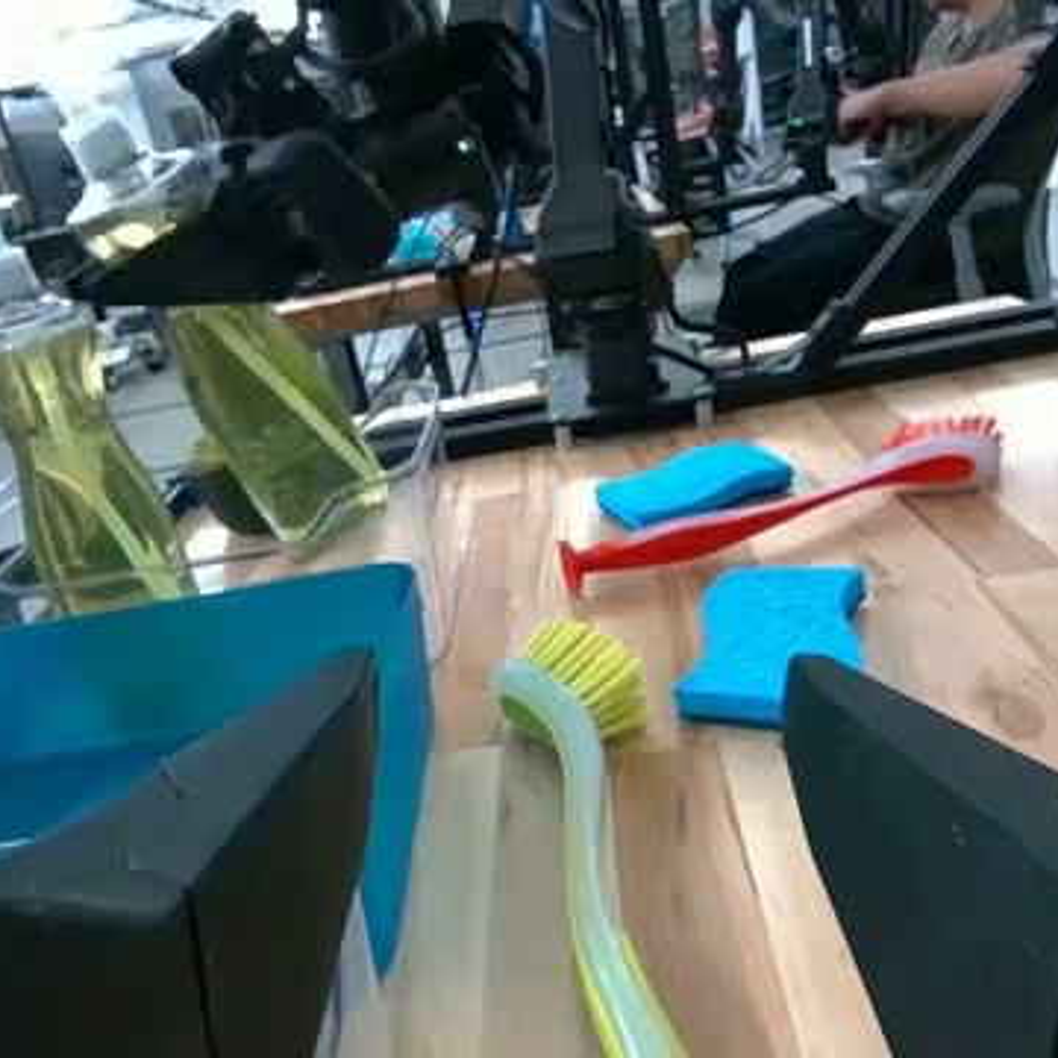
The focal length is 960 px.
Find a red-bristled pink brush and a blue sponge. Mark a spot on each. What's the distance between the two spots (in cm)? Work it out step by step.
Red-bristled pink brush: pixel (938, 456), depth ≈ 53.9 cm
Blue sponge: pixel (777, 612), depth ≈ 43.7 cm
Difference across the image ≈ 14.5 cm
Depth difference = 53.9 − 43.7 = 10.2 cm
Straight-line distance = √(difference across the image² + depth difference²) = √(14.5² + 10.2²) = 17.7 cm
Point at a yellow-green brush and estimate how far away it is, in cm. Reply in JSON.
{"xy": [568, 689], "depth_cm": 38.2}
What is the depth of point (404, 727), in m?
0.370
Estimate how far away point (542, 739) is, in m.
0.390
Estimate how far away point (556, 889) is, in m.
0.325
